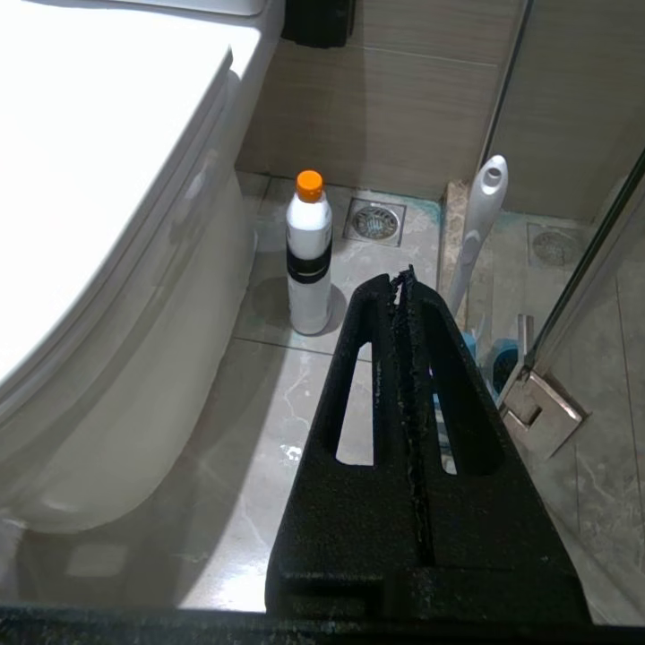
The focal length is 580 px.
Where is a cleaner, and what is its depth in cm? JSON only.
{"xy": [308, 256], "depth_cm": 74.4}
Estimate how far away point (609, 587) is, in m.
0.69
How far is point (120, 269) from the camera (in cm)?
42.6
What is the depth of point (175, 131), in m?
0.47
